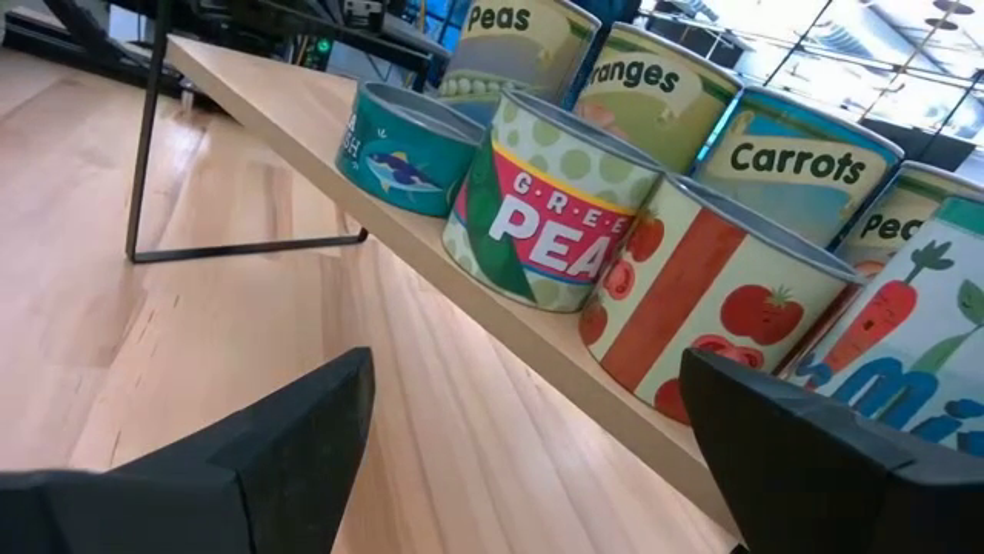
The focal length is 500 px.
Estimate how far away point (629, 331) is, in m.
0.15
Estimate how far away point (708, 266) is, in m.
0.13
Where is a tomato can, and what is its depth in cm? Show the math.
Position in the image: (718, 285)
Edge pixels: (617, 258), (784, 355)
Size in the image = sqrt((784 - 617)^2 + (355 - 258)^2) = 193 px
Physical size ≈ 5.4 cm
Distance from the camera = focal length * physical size / size in the image = 500 * 5.4 / 193 = 14.0 cm
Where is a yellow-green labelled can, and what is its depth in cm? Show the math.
Position in the image: (657, 93)
Edge pixels: (598, 60), (713, 129)
Size in the image = sqrt((713 - 598)^2 + (129 - 60)^2) = 134 px
Physical size ≈ 6.0 cm
Distance from the camera = focal length * physical size / size in the image = 500 * 6.0 / 134 = 22.4 cm
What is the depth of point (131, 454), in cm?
22.0
